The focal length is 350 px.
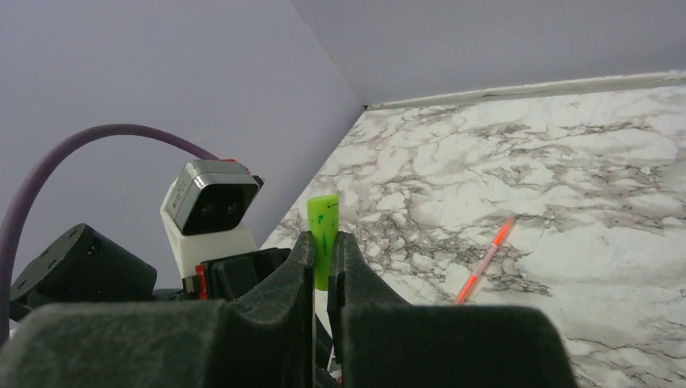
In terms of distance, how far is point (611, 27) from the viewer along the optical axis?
18.60 inches

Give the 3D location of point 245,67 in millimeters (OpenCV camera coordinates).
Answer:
(-210, -270, 732)

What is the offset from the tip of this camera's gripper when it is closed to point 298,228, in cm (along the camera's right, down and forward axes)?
(-8.9, 4.7, 57.0)

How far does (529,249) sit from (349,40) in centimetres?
58.4

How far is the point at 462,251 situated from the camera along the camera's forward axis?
0.464m

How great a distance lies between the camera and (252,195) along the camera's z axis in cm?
22.2

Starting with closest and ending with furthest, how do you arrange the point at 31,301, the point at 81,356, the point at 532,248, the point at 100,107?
the point at 81,356 → the point at 31,301 → the point at 532,248 → the point at 100,107

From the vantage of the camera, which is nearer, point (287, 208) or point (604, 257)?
point (604, 257)

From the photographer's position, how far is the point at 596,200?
40.6cm

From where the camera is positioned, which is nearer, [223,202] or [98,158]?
[223,202]

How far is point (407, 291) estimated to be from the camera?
1.549 feet

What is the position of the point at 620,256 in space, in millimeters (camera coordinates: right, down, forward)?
(280, 62, 354)

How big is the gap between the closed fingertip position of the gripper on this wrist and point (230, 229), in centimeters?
10.5

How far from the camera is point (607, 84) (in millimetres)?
508

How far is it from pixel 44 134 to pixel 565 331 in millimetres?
748

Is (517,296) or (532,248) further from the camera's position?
(532,248)

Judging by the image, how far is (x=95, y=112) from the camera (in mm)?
576

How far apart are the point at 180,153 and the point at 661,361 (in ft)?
2.383

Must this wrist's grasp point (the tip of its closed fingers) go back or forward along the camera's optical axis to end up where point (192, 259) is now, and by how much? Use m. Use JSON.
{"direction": "forward", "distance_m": 0.053}

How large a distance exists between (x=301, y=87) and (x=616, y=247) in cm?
67.6

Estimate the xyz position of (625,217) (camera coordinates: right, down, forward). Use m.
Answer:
(0.302, 0.023, 0.374)

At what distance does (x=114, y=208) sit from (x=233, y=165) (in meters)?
0.518

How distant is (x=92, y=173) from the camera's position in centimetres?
58.4

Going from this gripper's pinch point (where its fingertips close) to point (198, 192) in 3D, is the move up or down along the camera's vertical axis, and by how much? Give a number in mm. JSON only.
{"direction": "up", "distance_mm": 20}

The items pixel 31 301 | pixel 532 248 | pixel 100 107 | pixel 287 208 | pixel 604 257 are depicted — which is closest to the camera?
pixel 31 301

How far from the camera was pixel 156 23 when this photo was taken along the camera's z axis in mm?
619

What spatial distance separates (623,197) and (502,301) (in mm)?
180
